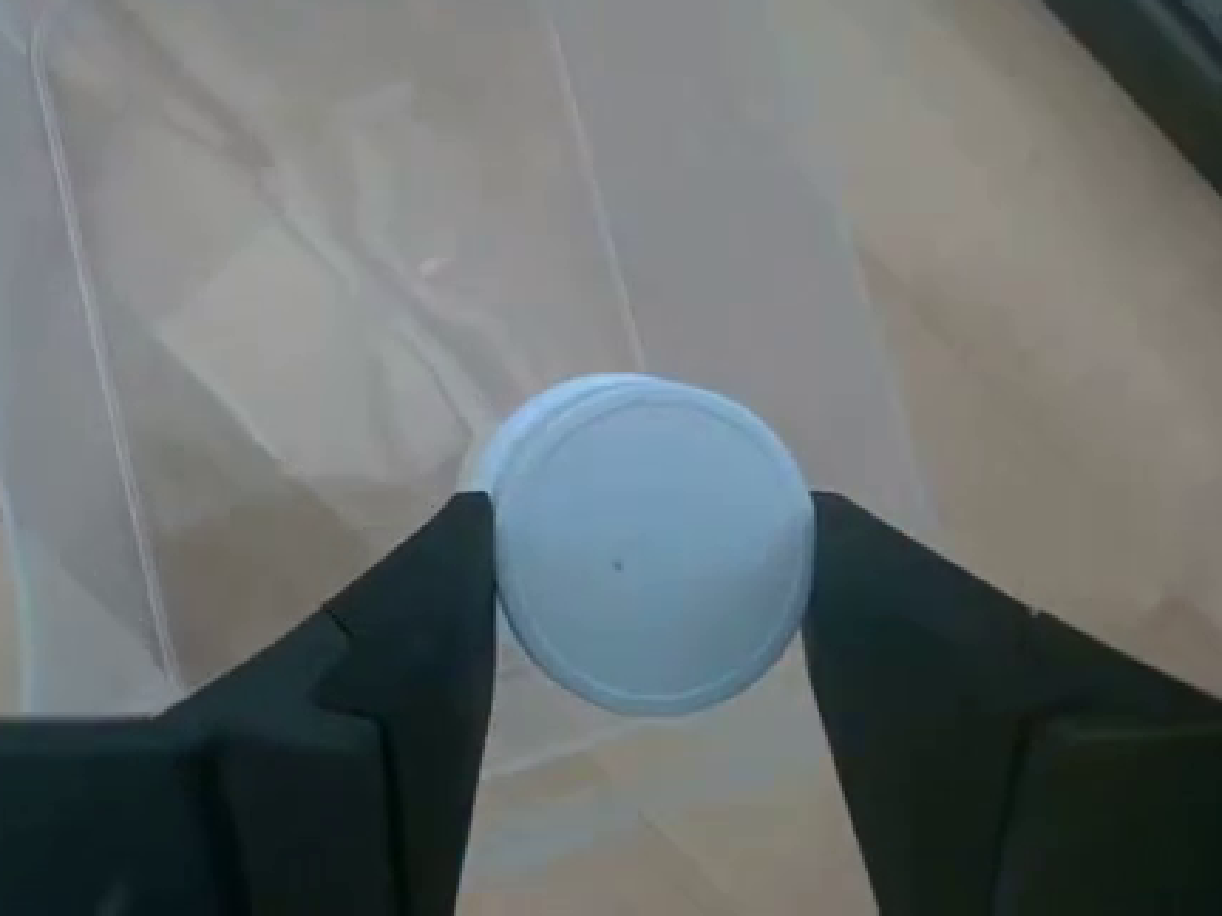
<question>depth from camera for the cap
Measure in inches.</question>
<answer>Roughly 3.7 in.</answer>
<question>Teleop here, how wide is the cap so I can set the jaws? Measure in inches.</question>
<answer>Looks like 1.3 in.</answer>
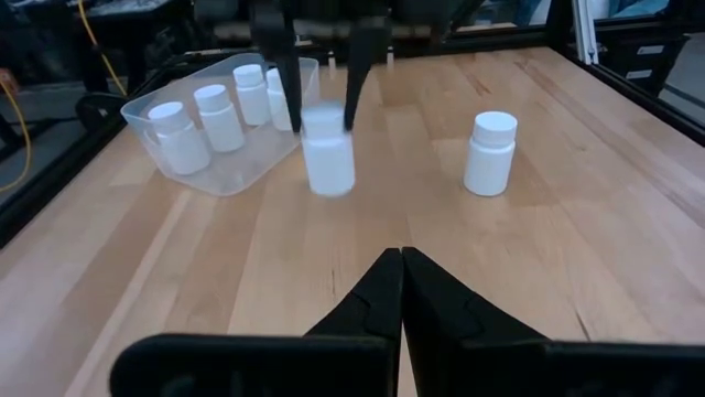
<question>depth from camera for the white pill bottle
Measure in inches.</question>
<answer>Roughly 11.2 in.</answer>
<question>Teleop here, how wide is the white pill bottle so I can set the jaws? Measure in inches.</question>
<answer>Looks like 1.6 in.</answer>
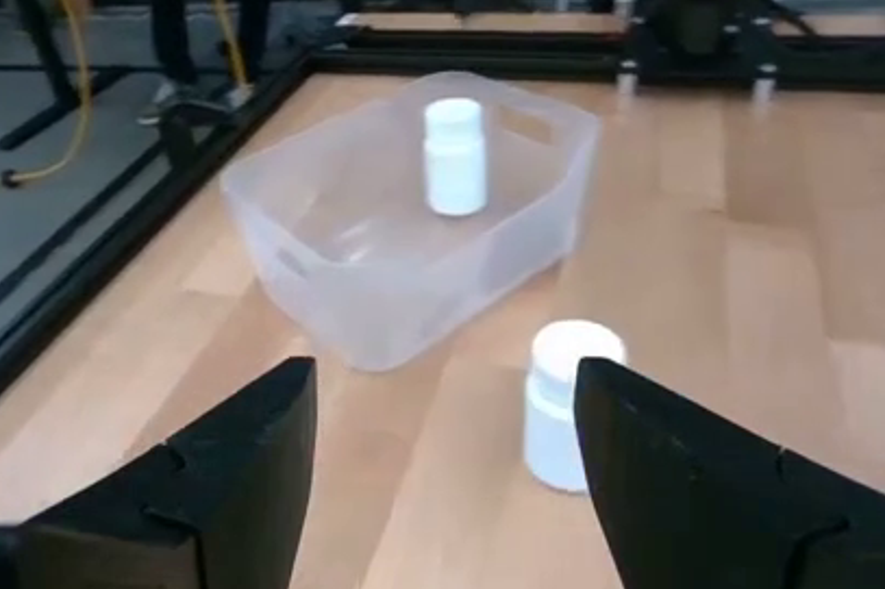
<question>depth from camera for the sixth
Measure in inches.</question>
<answer>Roughly 17.9 in.</answer>
<question>Teleop here, how wide is the sixth so I can set the jaws? Measure in inches.</question>
<answer>Looks like 1.7 in.</answer>
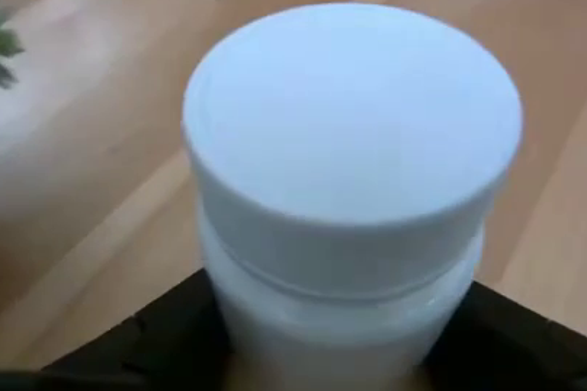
<question>depth from camera for the round white cap
Measure in inches.</question>
<answer>Roughly 1.8 in.</answer>
<question>Teleop here, how wide is the round white cap so I can set the jaws? Measure in inches.</question>
<answer>Looks like 1.3 in.</answer>
